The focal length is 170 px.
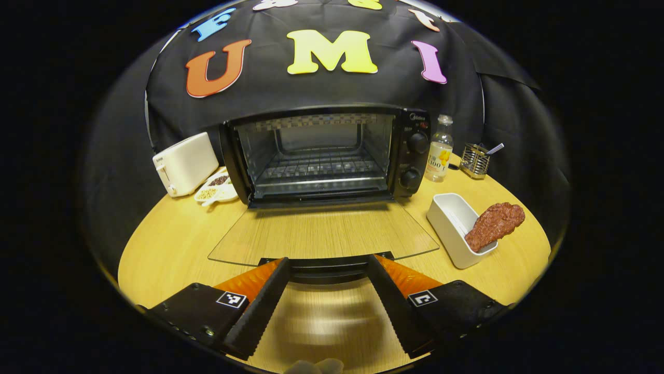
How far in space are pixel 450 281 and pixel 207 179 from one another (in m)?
0.621

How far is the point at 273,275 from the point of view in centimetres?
10.5

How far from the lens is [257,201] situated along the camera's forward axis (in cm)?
26.9

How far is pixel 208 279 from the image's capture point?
0.503 ft

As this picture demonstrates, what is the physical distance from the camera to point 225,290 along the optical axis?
7.3 centimetres

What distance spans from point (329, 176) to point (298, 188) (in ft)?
0.215

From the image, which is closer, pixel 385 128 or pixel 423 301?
pixel 423 301

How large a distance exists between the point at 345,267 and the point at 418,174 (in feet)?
0.671

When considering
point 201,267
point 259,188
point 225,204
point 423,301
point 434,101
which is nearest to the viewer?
point 423,301

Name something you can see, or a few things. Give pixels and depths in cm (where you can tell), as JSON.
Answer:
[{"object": "white toaster", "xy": [184, 163]}, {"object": "black electric oven", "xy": [324, 155], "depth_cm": 39.4}, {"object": "white rectangular dish", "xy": [454, 223]}, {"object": "wire utensil holder", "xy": [474, 159]}, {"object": "dark handle", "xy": [327, 270], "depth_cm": 14.1}, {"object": "bottle", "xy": [439, 150], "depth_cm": 30.6}]

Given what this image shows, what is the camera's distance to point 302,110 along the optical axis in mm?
197

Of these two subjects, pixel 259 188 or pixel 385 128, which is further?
pixel 259 188

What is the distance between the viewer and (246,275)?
0.101m

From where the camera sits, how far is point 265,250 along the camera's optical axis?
8.42 inches

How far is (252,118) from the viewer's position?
19.5cm

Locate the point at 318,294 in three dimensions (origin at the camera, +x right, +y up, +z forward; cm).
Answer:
(-1.4, -13.6, 15.6)

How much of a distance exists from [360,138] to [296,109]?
24.9 centimetres

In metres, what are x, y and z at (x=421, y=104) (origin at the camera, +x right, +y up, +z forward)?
(0.378, 0.410, 0.529)
